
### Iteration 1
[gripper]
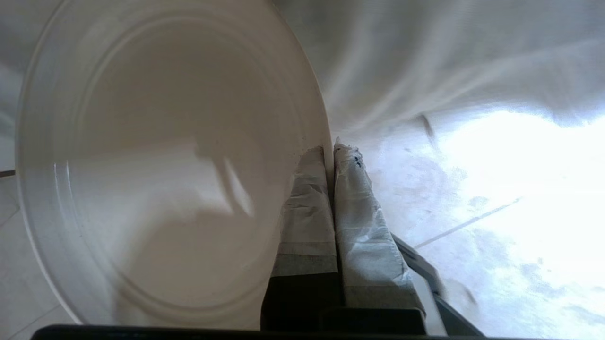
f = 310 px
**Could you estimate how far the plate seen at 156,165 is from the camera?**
19.2 cm

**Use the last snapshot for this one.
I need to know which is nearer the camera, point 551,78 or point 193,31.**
Point 193,31


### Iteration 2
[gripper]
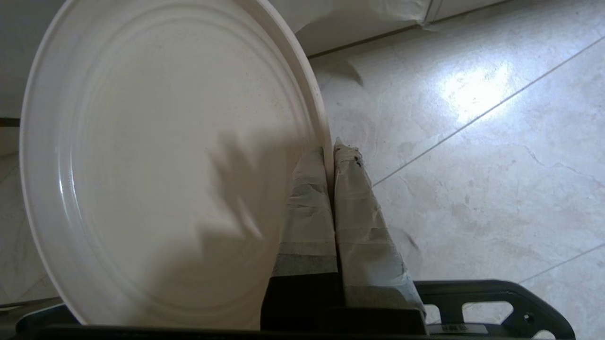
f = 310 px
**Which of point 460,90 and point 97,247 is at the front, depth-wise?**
Point 97,247


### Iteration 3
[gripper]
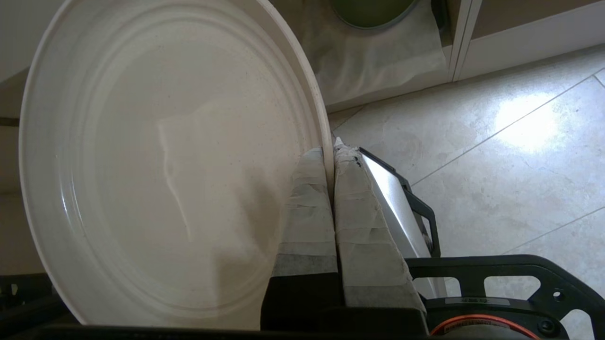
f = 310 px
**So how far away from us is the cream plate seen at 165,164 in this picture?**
20.3 cm

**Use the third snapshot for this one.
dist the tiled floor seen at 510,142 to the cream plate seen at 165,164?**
105.0 cm

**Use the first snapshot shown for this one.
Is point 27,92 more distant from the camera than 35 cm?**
No


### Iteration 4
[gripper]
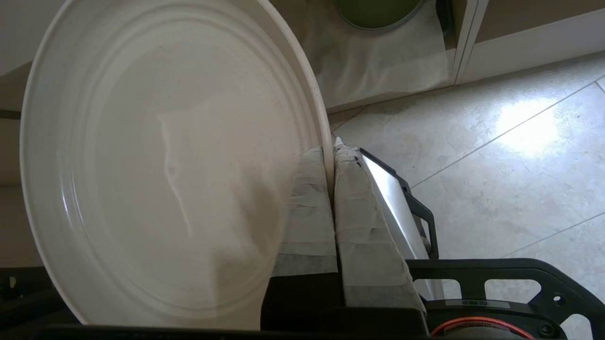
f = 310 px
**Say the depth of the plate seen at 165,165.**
19.8 cm


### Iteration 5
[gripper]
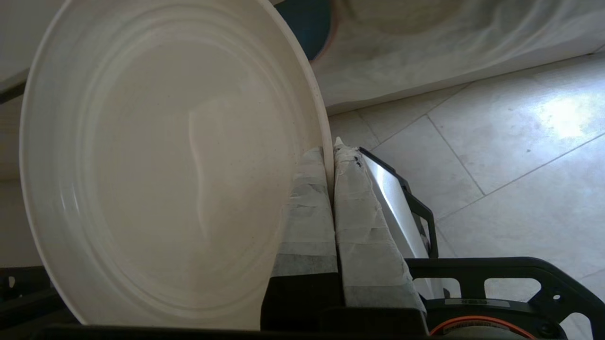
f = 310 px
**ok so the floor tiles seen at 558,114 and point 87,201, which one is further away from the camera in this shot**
The floor tiles seen at 558,114

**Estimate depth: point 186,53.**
18.0 cm

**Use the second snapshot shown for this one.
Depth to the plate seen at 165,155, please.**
18.8 cm


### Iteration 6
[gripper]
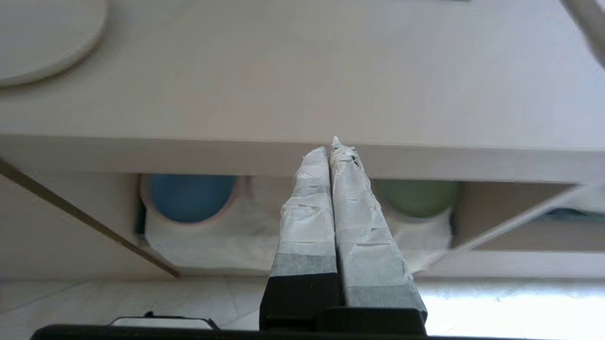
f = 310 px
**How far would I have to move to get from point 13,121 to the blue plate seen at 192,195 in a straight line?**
44.0 cm

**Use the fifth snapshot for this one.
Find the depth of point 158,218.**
20.0 cm

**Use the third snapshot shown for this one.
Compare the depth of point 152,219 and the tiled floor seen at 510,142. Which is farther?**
The tiled floor seen at 510,142

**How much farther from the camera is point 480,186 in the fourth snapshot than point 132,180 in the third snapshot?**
78.1 cm

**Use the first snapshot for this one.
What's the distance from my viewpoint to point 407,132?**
62.8 cm

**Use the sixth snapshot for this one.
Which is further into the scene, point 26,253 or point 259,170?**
Point 26,253

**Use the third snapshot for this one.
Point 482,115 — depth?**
97.1 cm

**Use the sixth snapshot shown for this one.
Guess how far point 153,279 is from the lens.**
102.2 cm

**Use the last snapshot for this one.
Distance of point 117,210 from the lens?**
63.2 cm

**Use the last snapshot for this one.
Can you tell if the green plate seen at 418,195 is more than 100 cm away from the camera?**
No

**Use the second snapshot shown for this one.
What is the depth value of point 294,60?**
14.1 cm

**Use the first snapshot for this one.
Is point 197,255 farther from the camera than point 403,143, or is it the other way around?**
Point 403,143

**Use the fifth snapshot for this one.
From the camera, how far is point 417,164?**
107.2 cm

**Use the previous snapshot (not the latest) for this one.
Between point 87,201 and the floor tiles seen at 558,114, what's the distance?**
116.1 cm

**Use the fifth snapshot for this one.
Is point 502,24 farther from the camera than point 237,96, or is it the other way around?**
Point 502,24

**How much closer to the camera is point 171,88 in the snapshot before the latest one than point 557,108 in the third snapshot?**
70.5 cm

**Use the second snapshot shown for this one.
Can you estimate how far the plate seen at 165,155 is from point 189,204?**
3.4 cm

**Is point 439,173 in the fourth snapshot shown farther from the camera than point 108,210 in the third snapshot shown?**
Yes

